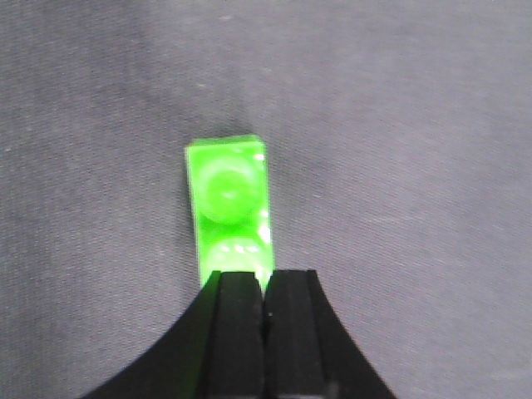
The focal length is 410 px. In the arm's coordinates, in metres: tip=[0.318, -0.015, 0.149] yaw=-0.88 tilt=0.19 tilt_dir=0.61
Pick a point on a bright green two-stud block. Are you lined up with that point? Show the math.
Bright green two-stud block: at (229, 200)
Going straight down, the gripper lands at: (249, 210)
Offset right in the picture ~ -0.009 m
Offset up in the picture ~ 0.015 m
Picture right, in the arm's axes = (cos(yaw), sin(yaw)) = (cos(-0.88), sin(-0.88)) = (0.637, -0.771)
Picture up, in the arm's axes = (-sin(yaw), cos(yaw)) = (0.771, 0.637)
Move = offset right * picture right + offset up * picture up = -0.009 * (0.637, -0.771) + 0.015 * (0.771, 0.637) = (0.006, 0.016) m
New position = tip + move = (0.318, -0.015) + (0.006, 0.016) = (0.324, 0.001) m
Length of the move = sqrt(0.006**2 + 0.016**2) = 0.017 m
Lined up (within 0.02 m)? 0.017 < 0.02, so yes
